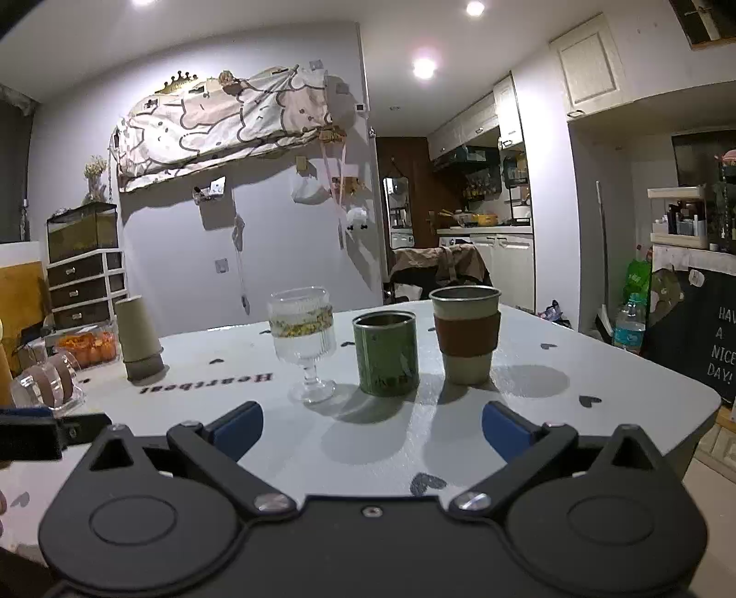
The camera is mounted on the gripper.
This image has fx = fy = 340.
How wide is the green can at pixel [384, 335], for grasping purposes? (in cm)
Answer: 6.6 centimeters
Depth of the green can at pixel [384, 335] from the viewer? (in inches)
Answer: 14.1 inches
